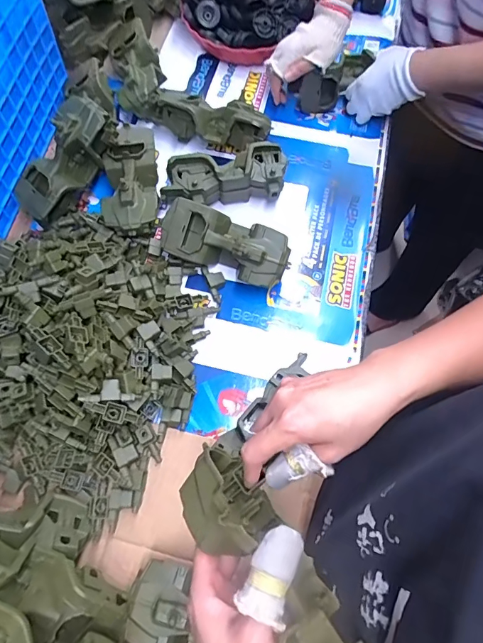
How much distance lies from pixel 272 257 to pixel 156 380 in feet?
0.706

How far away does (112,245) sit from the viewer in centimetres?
57.6

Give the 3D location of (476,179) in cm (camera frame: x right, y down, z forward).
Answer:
(62.0, -37.6, 109.8)

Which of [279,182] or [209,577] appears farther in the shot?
[279,182]

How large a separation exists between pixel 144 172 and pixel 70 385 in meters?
0.332

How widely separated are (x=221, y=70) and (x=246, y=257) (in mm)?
462

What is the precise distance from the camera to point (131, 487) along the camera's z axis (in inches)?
18.50

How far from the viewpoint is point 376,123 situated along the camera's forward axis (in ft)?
2.294

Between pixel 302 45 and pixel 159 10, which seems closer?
pixel 302 45

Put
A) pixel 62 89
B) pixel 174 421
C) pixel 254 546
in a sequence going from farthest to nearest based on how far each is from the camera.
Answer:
pixel 62 89 → pixel 174 421 → pixel 254 546

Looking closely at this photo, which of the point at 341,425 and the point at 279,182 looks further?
the point at 279,182

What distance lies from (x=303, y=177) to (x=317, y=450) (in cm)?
51.0

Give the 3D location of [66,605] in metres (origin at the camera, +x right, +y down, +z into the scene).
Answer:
(-0.160, 0.259, 0.380)

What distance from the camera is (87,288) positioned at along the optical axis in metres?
0.510

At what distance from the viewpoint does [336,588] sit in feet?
1.031

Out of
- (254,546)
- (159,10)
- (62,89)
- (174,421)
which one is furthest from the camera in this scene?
(159,10)

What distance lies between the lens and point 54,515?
0.437 metres

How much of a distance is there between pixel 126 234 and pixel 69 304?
141 millimetres

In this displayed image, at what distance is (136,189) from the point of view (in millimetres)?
576

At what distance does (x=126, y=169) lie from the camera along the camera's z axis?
608 mm

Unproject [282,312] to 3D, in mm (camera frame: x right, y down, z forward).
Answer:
(58, -13, 588)

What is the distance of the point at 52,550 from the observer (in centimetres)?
40.2

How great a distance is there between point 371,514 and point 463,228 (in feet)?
4.161
